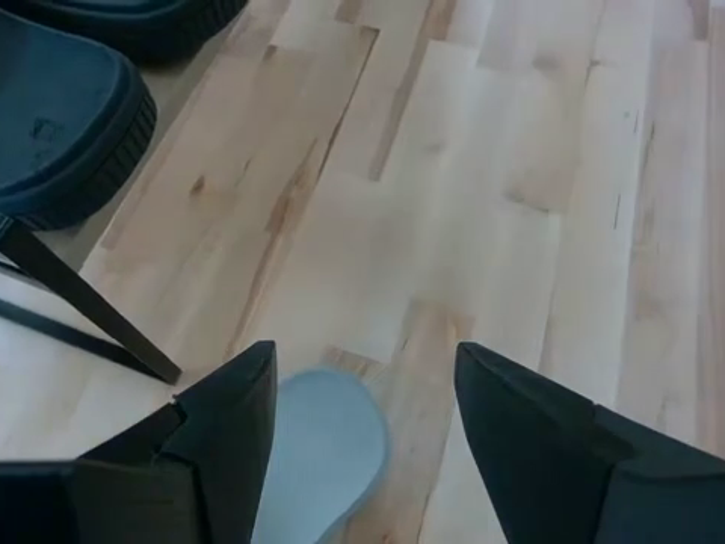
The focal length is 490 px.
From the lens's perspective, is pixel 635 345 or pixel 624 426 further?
pixel 635 345

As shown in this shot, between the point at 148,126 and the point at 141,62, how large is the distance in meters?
0.057

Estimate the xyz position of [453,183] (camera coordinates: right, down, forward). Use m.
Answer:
(0.065, -0.064, 0.362)

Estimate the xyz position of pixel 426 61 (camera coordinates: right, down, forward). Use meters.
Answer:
(0.052, -0.175, 0.412)

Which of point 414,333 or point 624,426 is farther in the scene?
point 414,333

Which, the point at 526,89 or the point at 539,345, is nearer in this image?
the point at 539,345

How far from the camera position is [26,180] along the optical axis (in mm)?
134

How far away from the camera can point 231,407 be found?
0.235ft

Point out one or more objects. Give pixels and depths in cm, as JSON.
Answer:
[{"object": "light grey slide", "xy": [319, 452], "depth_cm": 25.8}]

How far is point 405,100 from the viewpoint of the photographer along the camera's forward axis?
0.393 m

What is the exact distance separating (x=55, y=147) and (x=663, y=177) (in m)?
0.386

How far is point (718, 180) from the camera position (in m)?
0.369

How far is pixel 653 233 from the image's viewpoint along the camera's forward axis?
34.9 cm

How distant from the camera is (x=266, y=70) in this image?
404 millimetres

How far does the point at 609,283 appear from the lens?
0.332m

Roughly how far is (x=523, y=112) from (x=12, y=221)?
36.4cm

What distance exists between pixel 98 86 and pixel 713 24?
0.497m

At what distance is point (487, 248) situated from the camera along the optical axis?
13.40 inches
